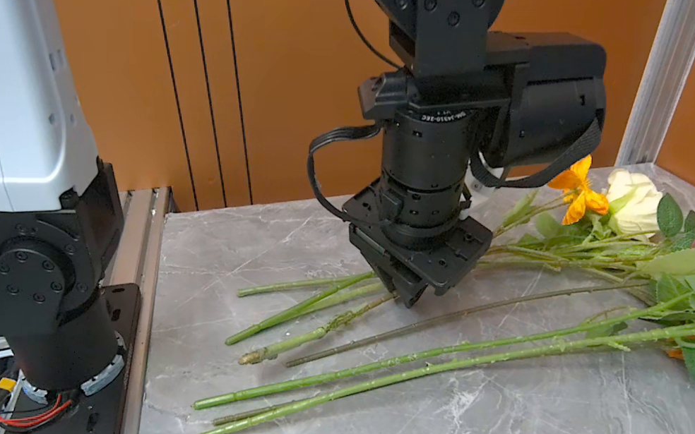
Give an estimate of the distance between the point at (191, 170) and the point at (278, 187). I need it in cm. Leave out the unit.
11.5
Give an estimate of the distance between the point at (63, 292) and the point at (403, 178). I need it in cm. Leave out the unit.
21.5
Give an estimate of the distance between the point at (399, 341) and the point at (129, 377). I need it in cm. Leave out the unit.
21.4
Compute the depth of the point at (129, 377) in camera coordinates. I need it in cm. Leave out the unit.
35.9
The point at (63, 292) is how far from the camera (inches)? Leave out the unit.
11.3
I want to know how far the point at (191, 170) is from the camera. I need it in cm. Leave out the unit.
64.2
